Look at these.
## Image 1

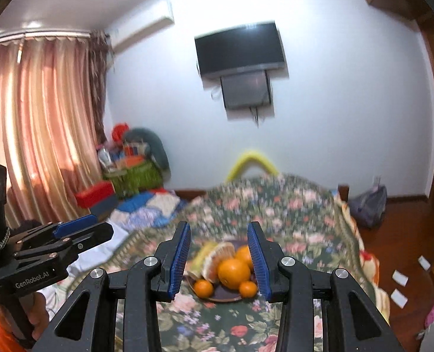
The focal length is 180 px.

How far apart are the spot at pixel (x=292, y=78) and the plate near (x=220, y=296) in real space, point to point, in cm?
153.2 cm

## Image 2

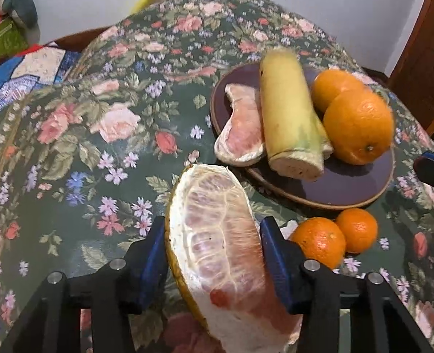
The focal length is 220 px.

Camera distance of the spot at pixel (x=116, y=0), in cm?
90.7 cm

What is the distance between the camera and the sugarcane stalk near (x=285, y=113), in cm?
13.2 cm

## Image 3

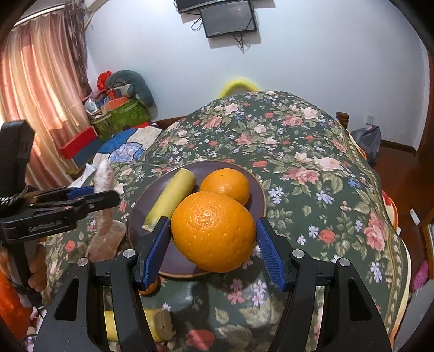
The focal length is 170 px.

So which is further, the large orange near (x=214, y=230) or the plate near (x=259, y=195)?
The plate

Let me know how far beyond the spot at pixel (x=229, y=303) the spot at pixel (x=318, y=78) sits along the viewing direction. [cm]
81.4 cm

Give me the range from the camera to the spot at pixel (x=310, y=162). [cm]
27.5 cm

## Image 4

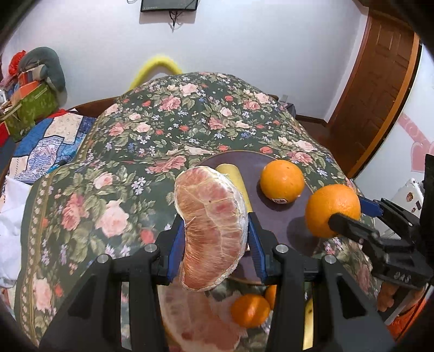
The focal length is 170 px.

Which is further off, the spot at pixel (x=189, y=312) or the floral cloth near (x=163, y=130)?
The floral cloth near (x=163, y=130)

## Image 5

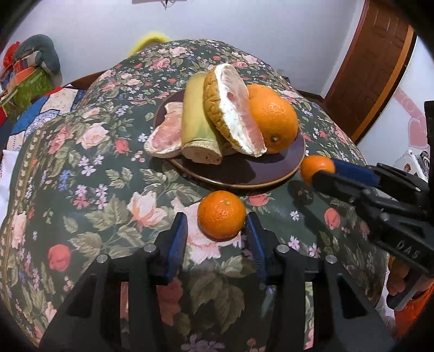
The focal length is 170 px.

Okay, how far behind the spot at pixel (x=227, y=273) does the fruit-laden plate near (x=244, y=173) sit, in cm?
5.8 cm

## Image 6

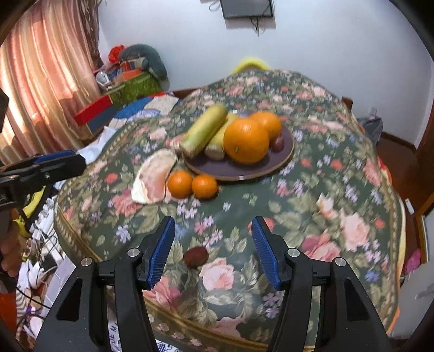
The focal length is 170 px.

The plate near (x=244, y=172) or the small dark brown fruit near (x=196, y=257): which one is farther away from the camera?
The plate

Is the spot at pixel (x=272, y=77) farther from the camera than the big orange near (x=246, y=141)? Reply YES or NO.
YES

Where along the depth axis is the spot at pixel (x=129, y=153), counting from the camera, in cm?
31.0 cm

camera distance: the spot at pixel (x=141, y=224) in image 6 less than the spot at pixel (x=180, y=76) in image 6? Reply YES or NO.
YES

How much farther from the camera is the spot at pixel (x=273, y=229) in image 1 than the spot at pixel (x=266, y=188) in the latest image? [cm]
33.2 cm

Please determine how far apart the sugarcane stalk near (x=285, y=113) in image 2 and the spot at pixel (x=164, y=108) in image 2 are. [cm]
10.9 cm

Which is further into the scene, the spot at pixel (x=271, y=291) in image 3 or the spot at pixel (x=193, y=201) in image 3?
The spot at pixel (x=271, y=291) in image 3

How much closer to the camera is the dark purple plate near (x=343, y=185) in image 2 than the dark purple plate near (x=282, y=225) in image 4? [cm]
3.5 cm

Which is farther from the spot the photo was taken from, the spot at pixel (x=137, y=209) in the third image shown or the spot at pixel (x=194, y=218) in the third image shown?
The spot at pixel (x=137, y=209) in the third image shown

